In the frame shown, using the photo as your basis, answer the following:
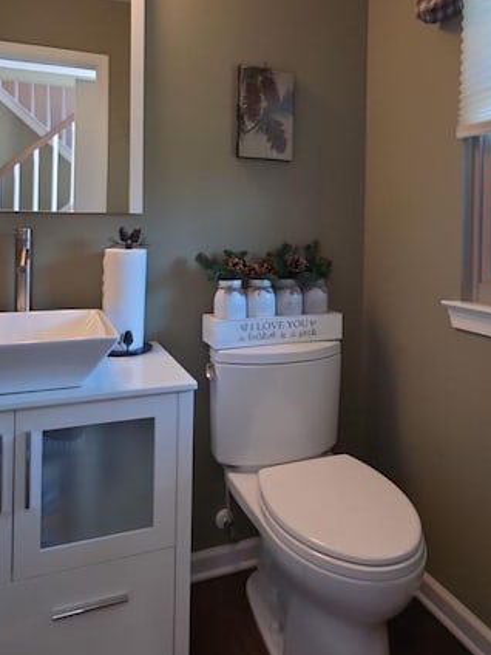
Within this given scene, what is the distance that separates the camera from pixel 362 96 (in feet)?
5.94

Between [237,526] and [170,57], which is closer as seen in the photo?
[170,57]

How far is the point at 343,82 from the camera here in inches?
69.7

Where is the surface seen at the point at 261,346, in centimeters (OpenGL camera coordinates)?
(5, -4, -161)

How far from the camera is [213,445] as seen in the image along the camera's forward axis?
163cm

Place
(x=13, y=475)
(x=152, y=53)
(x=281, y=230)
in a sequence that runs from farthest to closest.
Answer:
(x=281, y=230)
(x=152, y=53)
(x=13, y=475)

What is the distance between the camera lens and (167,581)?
1.34m

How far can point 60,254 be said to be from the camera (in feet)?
5.13

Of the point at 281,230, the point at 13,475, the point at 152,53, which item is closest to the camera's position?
the point at 13,475

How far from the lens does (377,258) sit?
1.87 meters

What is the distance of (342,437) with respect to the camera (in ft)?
6.71

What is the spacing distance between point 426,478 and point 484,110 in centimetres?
117

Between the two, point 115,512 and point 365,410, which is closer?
point 115,512

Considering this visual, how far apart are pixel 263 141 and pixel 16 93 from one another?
2.59 ft

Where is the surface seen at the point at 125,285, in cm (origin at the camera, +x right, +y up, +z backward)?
(-35, 14, -151)

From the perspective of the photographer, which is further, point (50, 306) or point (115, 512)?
point (50, 306)

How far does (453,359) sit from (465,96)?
0.80 metres

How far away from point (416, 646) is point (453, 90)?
64.8 inches

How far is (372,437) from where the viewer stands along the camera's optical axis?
2.01 metres

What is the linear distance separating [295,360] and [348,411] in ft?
1.71

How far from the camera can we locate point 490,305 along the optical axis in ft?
4.83

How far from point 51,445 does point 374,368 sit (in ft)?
3.92

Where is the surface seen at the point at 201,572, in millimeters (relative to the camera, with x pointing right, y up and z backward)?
(-143, -794, -1905)
